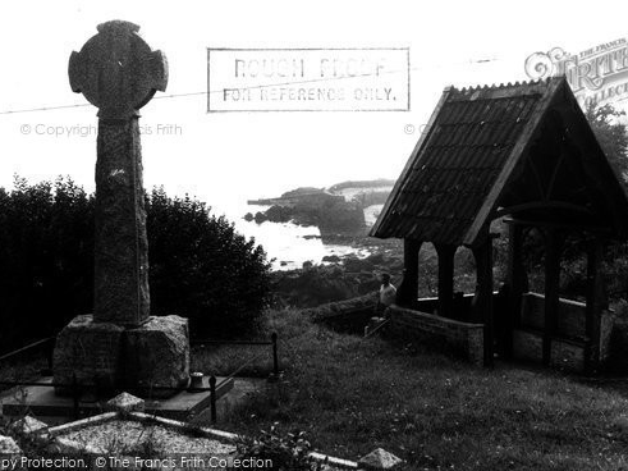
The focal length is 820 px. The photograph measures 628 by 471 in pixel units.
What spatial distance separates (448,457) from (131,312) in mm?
4402

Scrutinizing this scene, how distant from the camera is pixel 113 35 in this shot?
1026 centimetres

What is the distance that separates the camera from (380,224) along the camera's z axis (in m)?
14.1

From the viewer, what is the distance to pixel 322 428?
30.0 ft

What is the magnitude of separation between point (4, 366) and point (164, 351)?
18.5 ft

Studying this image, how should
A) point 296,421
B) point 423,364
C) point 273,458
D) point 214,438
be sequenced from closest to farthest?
point 273,458
point 214,438
point 296,421
point 423,364

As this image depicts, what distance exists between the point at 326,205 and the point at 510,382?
3417 centimetres

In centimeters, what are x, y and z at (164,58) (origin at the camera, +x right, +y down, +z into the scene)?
(-184, -218, 1013)

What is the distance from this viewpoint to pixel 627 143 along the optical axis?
102 ft

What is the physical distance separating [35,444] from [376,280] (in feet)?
62.8

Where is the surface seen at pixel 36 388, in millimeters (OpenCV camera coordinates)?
(-3613, 1990, 10729)

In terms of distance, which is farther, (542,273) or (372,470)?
(542,273)

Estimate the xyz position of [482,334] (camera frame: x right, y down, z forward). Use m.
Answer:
(2.65, 1.56, 12.95)

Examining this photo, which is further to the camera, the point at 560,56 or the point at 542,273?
the point at 560,56

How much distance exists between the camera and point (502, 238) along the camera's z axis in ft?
79.8

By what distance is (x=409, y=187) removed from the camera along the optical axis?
14.1 meters

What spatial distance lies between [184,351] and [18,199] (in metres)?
8.07

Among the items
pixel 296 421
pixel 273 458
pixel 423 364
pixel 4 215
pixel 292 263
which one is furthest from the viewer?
pixel 292 263

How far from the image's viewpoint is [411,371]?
11.8 meters

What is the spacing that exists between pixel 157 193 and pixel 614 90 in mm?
37335

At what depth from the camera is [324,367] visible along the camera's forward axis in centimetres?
1194

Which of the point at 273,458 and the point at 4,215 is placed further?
the point at 4,215

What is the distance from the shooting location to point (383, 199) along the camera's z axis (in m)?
55.0
